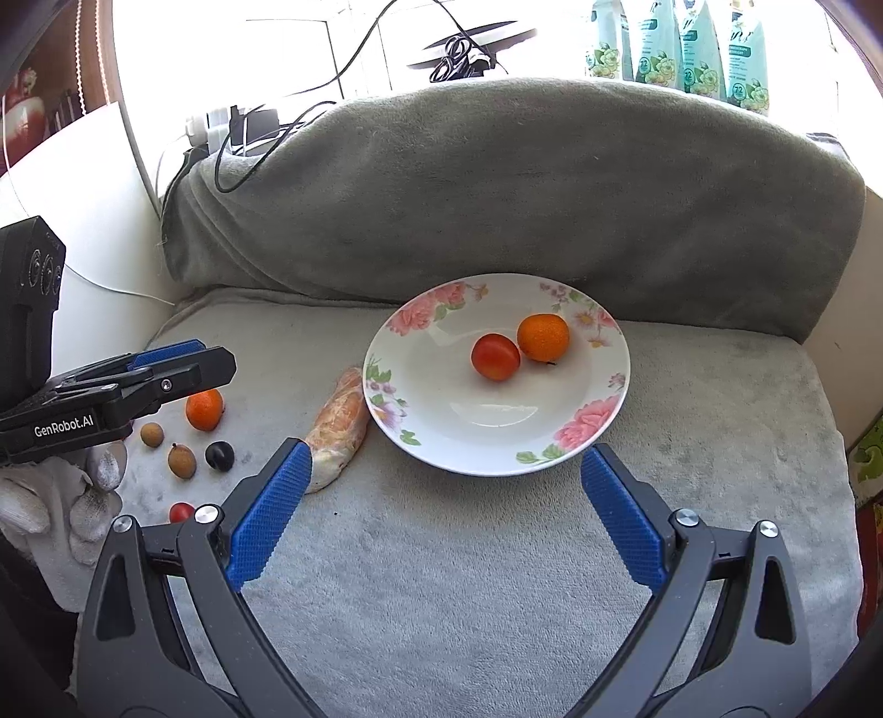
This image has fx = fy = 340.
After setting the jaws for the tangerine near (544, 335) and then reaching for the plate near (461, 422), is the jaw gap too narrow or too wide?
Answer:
Too narrow.
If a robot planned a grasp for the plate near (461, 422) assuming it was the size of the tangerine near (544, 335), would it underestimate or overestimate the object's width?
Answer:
Underestimate.
